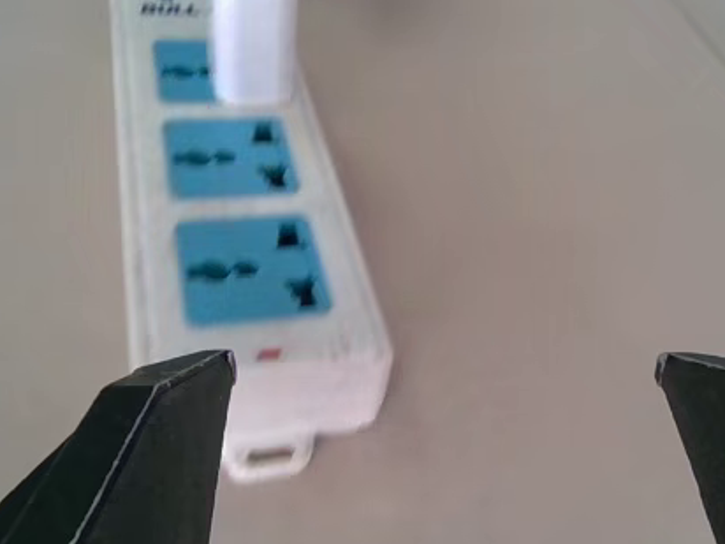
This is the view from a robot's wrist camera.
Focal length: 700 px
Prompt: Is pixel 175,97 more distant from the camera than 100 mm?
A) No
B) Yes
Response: B) Yes

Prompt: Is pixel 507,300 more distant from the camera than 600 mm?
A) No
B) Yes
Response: A) No

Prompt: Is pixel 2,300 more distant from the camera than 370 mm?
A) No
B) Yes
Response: A) No

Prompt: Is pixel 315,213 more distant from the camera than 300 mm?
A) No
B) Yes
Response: A) No

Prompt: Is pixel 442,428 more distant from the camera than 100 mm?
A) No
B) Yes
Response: B) Yes

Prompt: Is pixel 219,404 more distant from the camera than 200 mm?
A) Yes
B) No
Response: B) No

